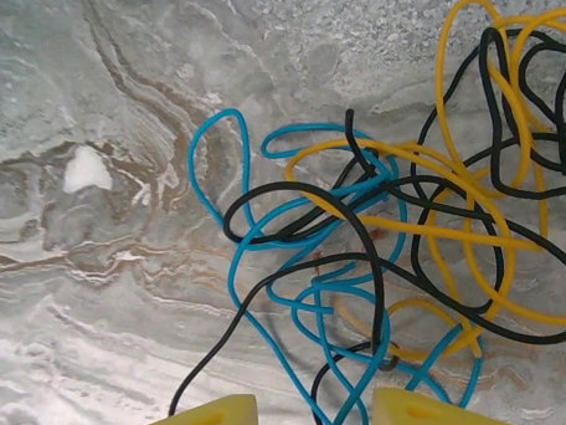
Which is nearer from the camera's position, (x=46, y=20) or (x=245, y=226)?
(x=245, y=226)

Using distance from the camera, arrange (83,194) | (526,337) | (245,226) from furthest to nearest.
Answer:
(83,194), (245,226), (526,337)

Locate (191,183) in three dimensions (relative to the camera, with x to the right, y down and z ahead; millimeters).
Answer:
(-31, -10, 168)

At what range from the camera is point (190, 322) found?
6.56 inches

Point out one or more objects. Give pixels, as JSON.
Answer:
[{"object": "cables", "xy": [407, 193]}]

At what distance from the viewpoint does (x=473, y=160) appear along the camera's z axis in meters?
0.140

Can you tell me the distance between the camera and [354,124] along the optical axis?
0.506 feet

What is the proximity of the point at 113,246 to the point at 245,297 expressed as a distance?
55 mm

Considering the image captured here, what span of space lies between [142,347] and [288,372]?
0.181 ft

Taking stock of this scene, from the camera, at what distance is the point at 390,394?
0.085 m

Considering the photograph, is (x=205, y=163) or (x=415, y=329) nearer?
(x=415, y=329)

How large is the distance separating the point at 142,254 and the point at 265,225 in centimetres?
4.8

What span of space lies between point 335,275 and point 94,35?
5.14 inches

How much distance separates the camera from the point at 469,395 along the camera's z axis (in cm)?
13.4

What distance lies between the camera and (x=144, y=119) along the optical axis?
18.0cm

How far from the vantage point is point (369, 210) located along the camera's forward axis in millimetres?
150

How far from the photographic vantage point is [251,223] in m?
0.161

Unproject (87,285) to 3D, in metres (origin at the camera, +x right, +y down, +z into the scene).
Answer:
(-0.072, 0.027, 0.182)
